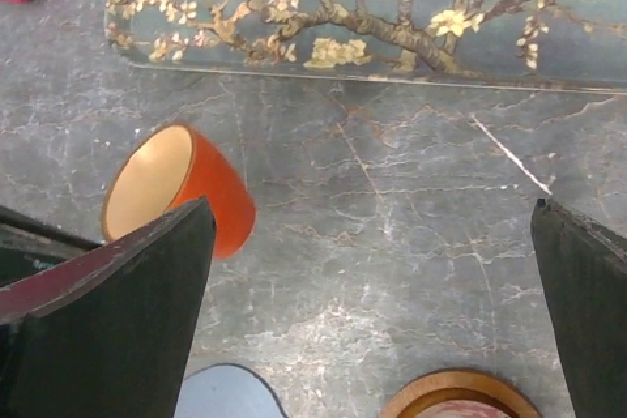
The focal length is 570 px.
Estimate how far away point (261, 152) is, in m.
0.390
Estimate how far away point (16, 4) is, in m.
0.475
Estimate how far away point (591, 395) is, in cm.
11.0
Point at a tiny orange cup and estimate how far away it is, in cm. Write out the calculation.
Location: (178, 170)
Edge pixels: (117, 177), (251, 200)
Span in pixels = √((251 − 117)² + (200 − 177)²) = 136 px
Physical span ≈ 6.7 cm
Depth = focal length × physical span ÷ span in pixels = 570 × 6.7 ÷ 136 = 28.1 cm
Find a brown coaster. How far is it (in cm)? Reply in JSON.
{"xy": [447, 385], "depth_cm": 31.9}
